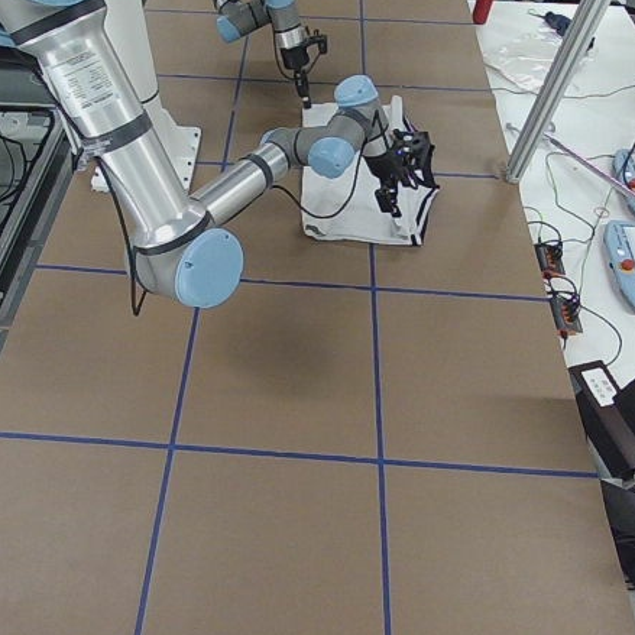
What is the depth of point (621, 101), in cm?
182.5
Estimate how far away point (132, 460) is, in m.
1.01
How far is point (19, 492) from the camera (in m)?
0.98
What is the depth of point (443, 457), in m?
1.01
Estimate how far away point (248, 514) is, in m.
0.95
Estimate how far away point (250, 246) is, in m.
1.31
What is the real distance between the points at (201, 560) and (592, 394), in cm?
85.9
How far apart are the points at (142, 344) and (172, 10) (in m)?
1.41
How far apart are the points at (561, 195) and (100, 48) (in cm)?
140.6
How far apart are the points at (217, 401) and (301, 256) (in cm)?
41.7
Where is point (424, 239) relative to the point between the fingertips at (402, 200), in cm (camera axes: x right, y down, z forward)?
7.6, 8.0, 9.3
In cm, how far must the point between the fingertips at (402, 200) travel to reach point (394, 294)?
21.6
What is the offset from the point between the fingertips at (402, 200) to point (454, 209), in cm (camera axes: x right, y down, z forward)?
17.6, -0.8, 16.7
